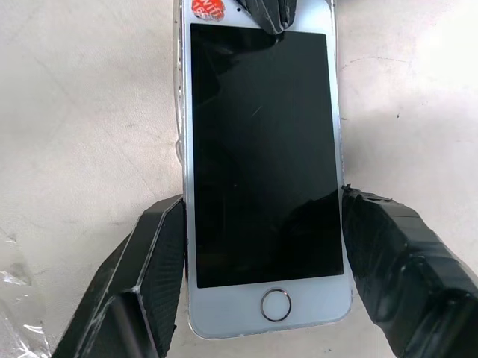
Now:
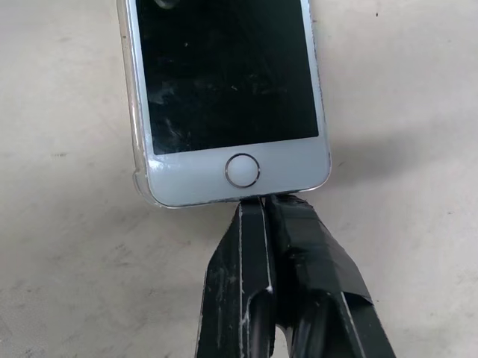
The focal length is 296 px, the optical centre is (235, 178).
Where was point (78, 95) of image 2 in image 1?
[137, 170]
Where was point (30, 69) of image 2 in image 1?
[98, 146]
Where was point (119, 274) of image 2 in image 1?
hidden
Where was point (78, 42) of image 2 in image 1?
[140, 123]
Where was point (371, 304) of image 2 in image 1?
on the gripper
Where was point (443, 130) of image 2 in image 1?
[447, 213]
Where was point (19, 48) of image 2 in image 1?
[89, 127]
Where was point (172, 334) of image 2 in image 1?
out of view
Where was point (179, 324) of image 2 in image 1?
out of view
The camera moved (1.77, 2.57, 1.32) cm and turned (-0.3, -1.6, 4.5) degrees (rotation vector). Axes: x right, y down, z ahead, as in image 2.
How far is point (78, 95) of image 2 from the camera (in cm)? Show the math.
Match in image 1: (137, 170)
Lens distortion: small
With the camera's turn undone = (137, 170) rotated by (0.3, 1.6, -4.5) degrees = (146, 176)
Shift in y = 176 − 95 = 81 px
Pixels from centre = 176 − 178 = -2 px
Depth = (focal length × move down − pixels from centre × move ahead) / shift = (296 × 2.57 − (-2) × 1.32) / 81 = (760.72 − (-2.64)) / 81 = 763.36 / 81 = 9.4 cm
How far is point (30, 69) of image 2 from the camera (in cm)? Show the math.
Match in image 1: (98, 146)
Lens distortion: small
With the camera's turn undone = (98, 146) rotated by (0.3, 1.6, -4.5) degrees = (106, 155)
Shift in y = 155 − 69 = 86 px
Pixels from centre = 155 − 178 = -23 px
Depth = (focal length × move down − pixels from centre × move ahead) / shift = (296 × 2.57 − (-23) × 1.32) / 86 = (760.72 − (-30.36)) / 86 = 791.08 / 86 = 9.2 cm
